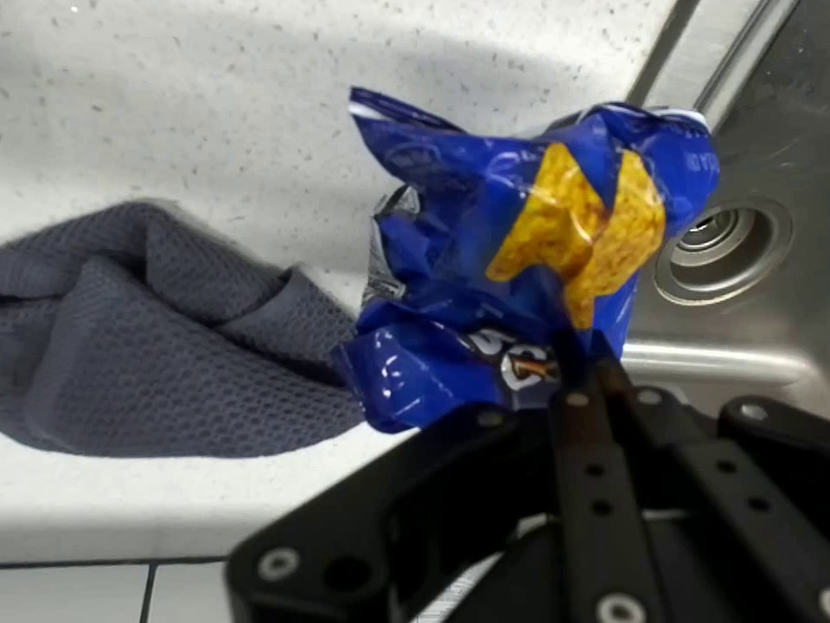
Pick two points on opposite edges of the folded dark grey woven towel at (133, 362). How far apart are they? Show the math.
True size ≈ 10.7 cm
Opposite edges: (133, 201), (133, 458)
Size in pixels = 458 - 201 = 257 px
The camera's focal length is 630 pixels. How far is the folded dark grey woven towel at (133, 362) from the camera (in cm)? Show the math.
Distance = focal length × true size / size in pixels = 630 × 10.7 / 257 = 26.2 cm
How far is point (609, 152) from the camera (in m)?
0.14
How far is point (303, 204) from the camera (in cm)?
26.5
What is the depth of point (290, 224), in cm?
27.1
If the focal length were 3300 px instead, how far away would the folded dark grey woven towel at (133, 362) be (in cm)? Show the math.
Distance = focal length × true size / size in pixels = 3300 × 10.7 / 257 = 137.4 cm
